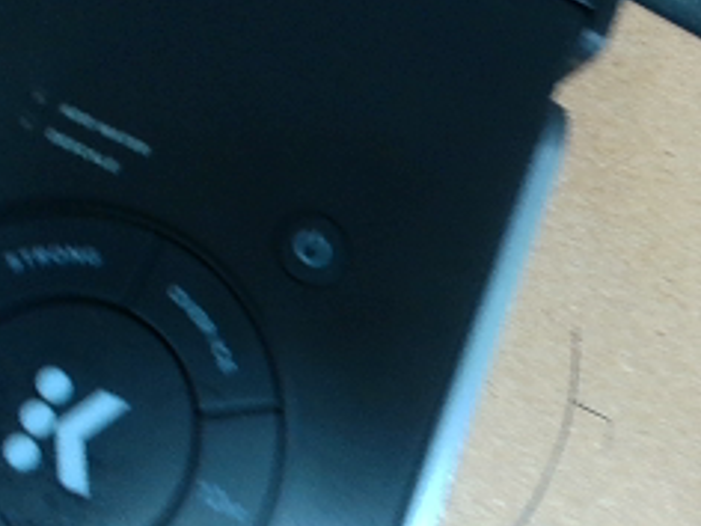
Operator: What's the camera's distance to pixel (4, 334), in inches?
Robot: 5.4 in.
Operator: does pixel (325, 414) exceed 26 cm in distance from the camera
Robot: No.
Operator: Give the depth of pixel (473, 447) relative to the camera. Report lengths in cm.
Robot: 47.6 cm.
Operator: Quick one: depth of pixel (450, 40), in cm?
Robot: 16.6 cm.
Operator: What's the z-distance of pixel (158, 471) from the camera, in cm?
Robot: 14.1 cm.
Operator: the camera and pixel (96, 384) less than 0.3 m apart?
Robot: Yes.
